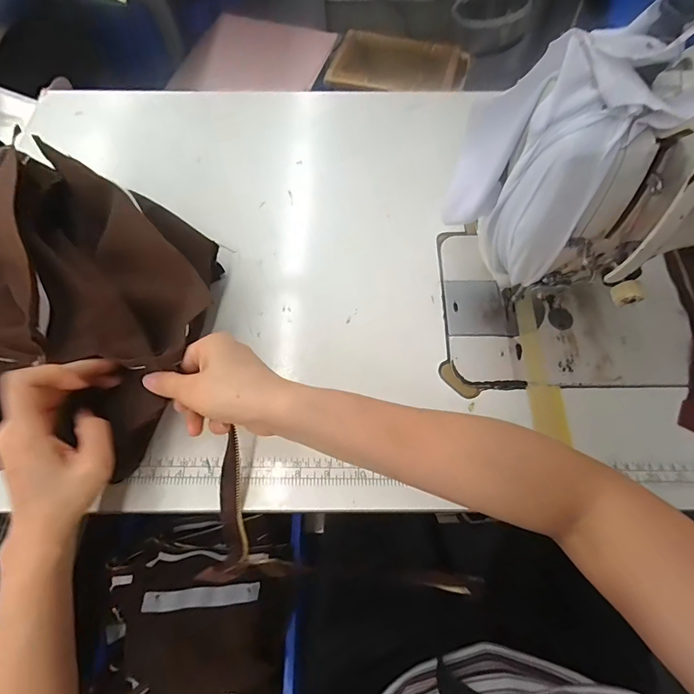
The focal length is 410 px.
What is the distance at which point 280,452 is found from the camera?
0.364 metres

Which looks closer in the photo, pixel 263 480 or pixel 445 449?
pixel 445 449

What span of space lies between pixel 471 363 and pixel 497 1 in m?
1.732

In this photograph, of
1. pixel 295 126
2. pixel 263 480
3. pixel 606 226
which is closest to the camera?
pixel 606 226

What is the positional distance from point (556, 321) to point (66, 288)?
1.423ft

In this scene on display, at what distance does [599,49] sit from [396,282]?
0.259 meters

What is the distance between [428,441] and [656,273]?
342 millimetres

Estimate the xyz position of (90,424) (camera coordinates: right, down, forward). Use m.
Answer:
(-0.184, 0.056, 0.305)

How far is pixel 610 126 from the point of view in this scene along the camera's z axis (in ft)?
0.677

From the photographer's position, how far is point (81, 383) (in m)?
0.299

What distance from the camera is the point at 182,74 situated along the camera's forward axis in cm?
130.6

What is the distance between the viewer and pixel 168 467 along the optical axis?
0.364m

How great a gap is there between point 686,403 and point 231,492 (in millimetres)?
410

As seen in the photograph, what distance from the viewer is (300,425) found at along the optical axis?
0.279 metres

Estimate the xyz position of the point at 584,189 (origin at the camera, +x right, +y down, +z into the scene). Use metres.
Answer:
(0.133, -0.088, 0.226)

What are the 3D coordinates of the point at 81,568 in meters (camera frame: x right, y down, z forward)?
(-0.476, 0.398, 0.767)

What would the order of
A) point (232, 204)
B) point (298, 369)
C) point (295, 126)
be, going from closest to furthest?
1. point (298, 369)
2. point (232, 204)
3. point (295, 126)

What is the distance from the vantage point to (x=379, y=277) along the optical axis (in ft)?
1.447

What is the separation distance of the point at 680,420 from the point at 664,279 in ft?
0.501

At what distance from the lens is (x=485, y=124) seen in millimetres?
288

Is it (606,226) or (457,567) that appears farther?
(457,567)

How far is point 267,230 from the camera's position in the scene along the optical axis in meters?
0.468

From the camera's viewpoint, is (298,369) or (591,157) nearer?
(591,157)
